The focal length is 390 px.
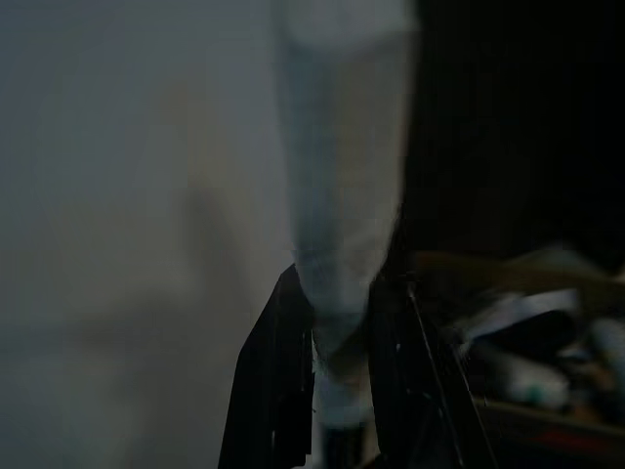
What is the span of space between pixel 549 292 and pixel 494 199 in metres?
0.226

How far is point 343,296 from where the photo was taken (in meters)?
0.075

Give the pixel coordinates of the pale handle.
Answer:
(343, 225)

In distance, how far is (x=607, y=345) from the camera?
0.751 m

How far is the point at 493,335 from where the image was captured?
31.03 inches

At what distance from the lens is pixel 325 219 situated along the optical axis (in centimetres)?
6.4

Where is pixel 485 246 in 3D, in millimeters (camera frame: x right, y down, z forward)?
(406, 23, 916)

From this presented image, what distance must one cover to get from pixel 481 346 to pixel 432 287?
0.152 metres

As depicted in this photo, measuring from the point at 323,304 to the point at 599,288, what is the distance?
0.925 metres

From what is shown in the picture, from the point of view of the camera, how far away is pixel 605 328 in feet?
2.502

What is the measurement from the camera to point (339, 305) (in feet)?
0.256

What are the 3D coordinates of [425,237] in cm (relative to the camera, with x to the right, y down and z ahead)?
(23.0, 0.2, 80.3)

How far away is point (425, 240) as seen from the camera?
0.812 meters

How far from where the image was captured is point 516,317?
795 millimetres
